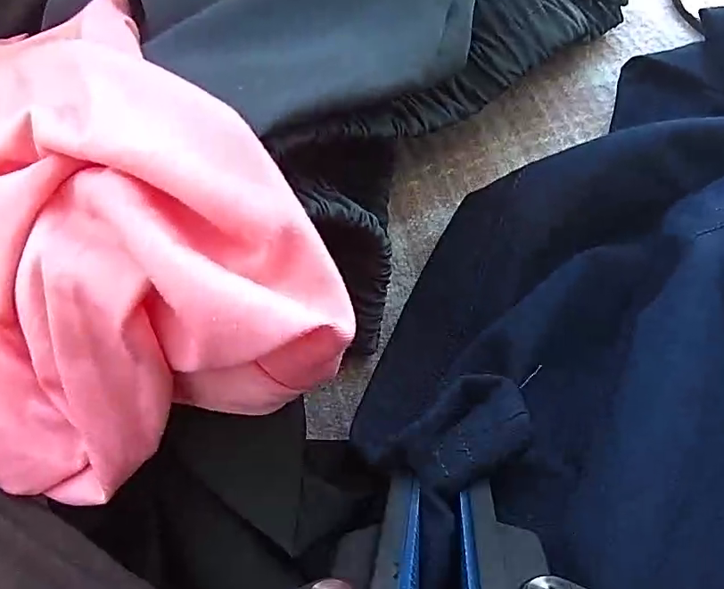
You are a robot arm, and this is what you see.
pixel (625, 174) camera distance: 5 inches.
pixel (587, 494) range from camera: 4 inches.
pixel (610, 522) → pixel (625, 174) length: 3 inches.
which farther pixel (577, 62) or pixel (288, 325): Pixel (577, 62).
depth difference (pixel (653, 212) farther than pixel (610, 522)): 1 inch.
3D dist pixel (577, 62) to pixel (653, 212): 3 inches.
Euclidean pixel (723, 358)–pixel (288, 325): 4 inches.
